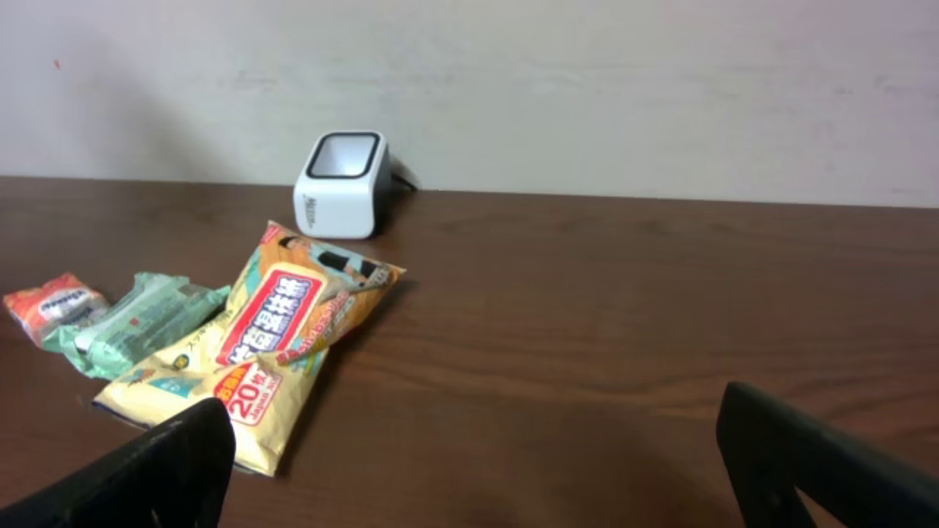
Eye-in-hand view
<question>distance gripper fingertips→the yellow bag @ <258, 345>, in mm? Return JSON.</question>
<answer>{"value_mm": 255}</answer>
